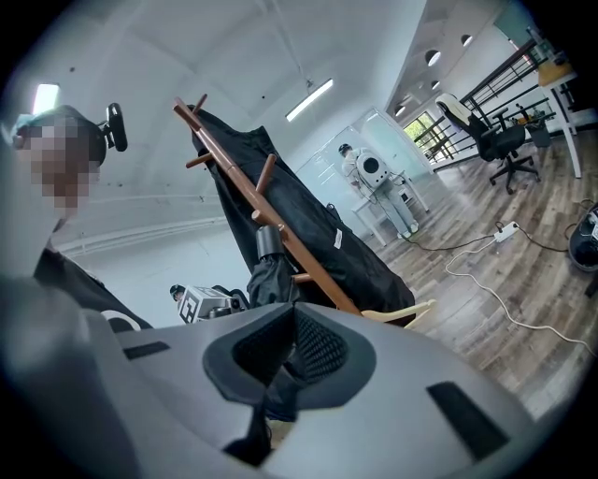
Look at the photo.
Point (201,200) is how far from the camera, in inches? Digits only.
122.6
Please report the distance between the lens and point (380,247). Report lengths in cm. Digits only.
216.2
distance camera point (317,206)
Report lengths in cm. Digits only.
33.4
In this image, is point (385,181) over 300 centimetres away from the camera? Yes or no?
No.
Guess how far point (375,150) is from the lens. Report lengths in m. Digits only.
3.128
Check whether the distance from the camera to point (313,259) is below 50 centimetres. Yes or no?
Yes.
